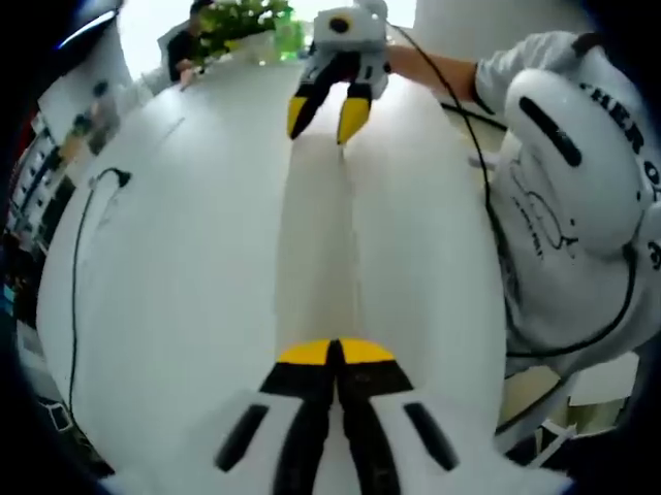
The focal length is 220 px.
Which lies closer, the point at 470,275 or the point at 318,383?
the point at 318,383

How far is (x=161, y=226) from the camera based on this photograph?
0.654 feet

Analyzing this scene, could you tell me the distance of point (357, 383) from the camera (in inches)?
2.63

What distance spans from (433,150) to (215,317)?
31.9 centimetres

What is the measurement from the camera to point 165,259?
7.04 inches

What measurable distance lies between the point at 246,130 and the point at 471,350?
0.396 m

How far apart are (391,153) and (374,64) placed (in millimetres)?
115

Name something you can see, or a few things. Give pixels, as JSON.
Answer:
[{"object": "closed cutlery case", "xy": [318, 248]}]

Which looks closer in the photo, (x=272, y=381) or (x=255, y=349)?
(x=272, y=381)

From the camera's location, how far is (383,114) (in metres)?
0.299

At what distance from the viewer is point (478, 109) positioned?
1.550 meters

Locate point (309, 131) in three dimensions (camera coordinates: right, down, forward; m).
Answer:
(-0.039, -0.160, 0.272)

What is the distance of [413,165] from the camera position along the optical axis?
9.33 inches

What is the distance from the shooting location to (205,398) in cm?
11.9

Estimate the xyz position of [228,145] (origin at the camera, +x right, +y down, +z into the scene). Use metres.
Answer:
(-0.160, -0.146, 0.265)

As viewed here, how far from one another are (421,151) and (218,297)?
11.35 inches

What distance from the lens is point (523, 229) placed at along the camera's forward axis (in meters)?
0.164

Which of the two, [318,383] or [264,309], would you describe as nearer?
[318,383]
